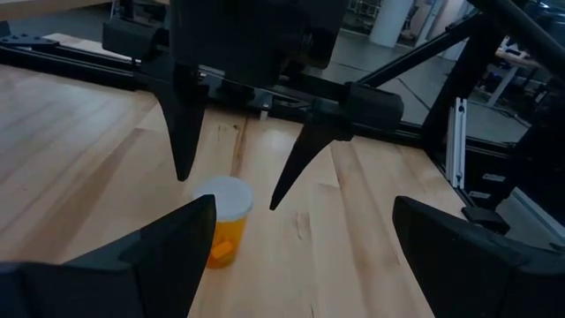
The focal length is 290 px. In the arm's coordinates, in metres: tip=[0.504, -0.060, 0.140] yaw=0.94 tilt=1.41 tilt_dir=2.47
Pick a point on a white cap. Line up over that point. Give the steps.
White cap: pixel (230, 189)
Going straight down, the gripper lands: below the image
Offset right in the image ≈ -0.037 m
Offset up in the image ≈ 0.097 m
Image right, in the arm's axes = (cos(yaw), sin(yaw)) = (cos(0.94), sin(0.94)) = (0.590, 0.808)
Image up, in the arm's axes = (-sin(yaw), cos(yaw)) = (-0.808, 0.590)
Move = offset right * image right + offset up * image up = -0.037 * (0.590, 0.808) + 0.097 * (-0.808, 0.590) = (-0.100, 0.027) m
Goal = tip + move = (0.504, -0.060) + (-0.100, 0.027) = (0.404, -0.033) m
Distance to move = sqrt((-0.100)^2 + 0.027^2) = 0.104 m
Lined up before the move (within 0.02 m)? 0.104 >= 0.02, so no
